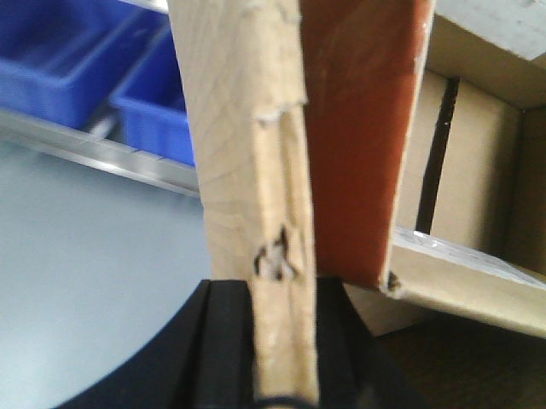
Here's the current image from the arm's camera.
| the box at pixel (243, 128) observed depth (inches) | 4 |
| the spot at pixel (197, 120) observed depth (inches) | 7 |
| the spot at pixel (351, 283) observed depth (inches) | 5 |
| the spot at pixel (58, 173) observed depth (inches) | 41 |
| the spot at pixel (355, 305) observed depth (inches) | 10 |
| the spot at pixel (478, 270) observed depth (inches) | 7 |
